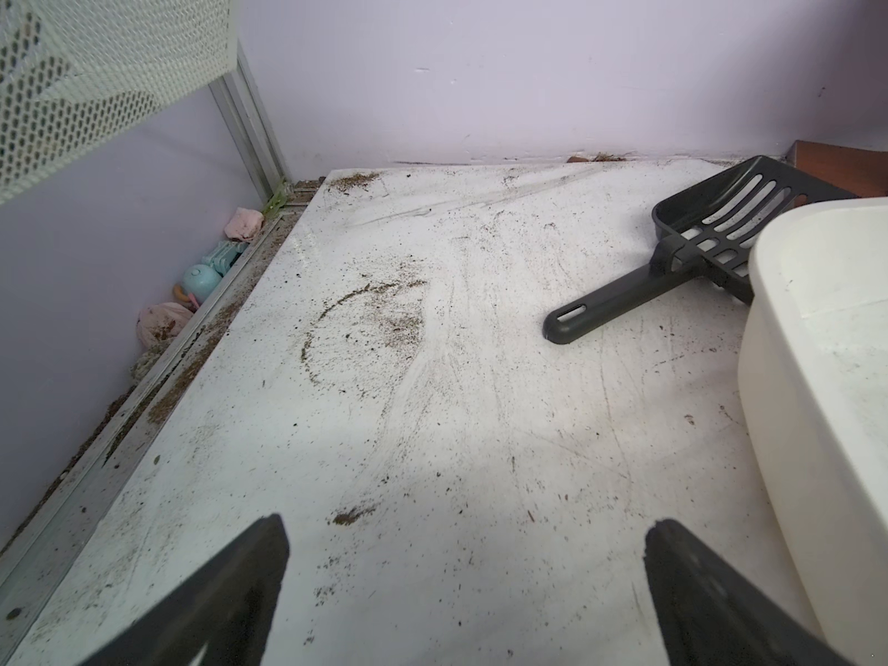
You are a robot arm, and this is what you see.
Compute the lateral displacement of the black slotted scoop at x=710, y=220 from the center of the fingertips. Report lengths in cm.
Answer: 20.1 centimeters to the right
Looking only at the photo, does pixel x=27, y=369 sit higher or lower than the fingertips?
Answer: higher
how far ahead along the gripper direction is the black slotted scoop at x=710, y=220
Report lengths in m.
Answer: 0.254 meters
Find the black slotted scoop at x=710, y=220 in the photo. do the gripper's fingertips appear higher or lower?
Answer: lower
